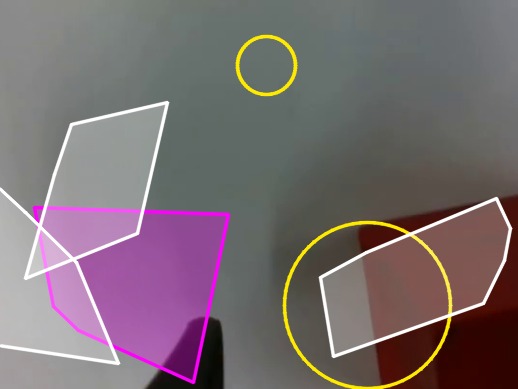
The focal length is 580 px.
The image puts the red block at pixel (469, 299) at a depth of 11 cm.
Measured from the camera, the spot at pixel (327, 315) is 15 cm away.
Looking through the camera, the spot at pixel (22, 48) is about 13 cm away.
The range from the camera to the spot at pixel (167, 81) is 13 cm.
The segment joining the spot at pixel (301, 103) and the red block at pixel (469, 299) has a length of 6 cm.
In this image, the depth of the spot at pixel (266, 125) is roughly 14 cm.
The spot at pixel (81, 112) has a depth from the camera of 13 cm.
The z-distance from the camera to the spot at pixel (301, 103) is 14 cm.
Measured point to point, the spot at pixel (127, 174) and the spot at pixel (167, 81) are 2 cm apart.
